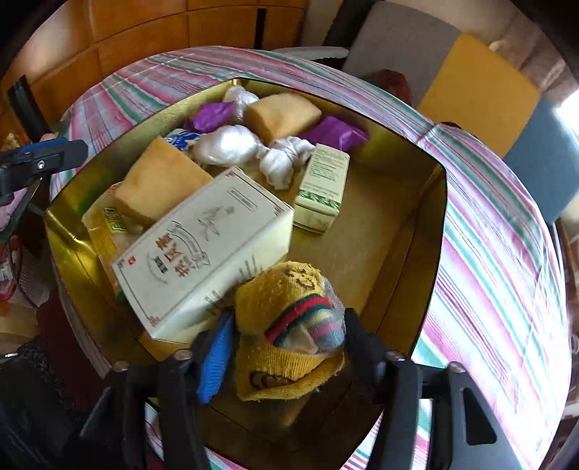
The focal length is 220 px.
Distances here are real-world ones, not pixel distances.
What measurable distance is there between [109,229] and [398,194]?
270 mm

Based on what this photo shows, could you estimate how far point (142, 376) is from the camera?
0.061 meters

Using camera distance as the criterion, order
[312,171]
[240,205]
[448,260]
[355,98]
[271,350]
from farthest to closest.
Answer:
[355,98] > [448,260] > [312,171] > [240,205] > [271,350]

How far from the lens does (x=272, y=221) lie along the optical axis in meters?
0.110

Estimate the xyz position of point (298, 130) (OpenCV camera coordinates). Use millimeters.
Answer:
(10, -118, 192)

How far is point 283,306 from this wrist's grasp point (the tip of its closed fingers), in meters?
0.041

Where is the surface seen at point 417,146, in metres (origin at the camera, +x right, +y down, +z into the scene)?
(0.129, -0.106, 0.176)

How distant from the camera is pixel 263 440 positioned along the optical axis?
10.6cm

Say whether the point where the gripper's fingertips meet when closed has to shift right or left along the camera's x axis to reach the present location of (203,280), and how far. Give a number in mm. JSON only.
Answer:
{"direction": "left", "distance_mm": 39}

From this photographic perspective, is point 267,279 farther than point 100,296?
No

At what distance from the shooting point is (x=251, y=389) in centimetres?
9.4

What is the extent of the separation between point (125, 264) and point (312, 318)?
9.8cm

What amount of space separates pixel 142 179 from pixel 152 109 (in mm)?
260

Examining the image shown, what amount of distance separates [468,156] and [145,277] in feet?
1.550

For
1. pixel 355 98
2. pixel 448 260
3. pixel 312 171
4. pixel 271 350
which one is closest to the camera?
pixel 271 350

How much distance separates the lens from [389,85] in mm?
571

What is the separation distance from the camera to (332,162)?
164mm

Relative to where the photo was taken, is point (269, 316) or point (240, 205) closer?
point (269, 316)

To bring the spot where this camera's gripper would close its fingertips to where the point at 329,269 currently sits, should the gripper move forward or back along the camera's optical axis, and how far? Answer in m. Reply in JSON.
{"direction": "forward", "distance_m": 0.038}

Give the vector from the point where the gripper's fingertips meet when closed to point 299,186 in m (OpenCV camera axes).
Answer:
(0.007, -0.082, 0.021)

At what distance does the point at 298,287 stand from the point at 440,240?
0.107m

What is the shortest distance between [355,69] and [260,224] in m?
0.996

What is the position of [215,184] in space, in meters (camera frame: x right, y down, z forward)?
(-0.042, -0.039, 0.120)

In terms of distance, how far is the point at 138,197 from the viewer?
0.390 ft

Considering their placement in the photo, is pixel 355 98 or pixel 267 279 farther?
pixel 355 98

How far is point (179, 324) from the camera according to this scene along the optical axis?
9.4cm

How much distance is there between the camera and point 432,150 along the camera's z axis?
280 millimetres
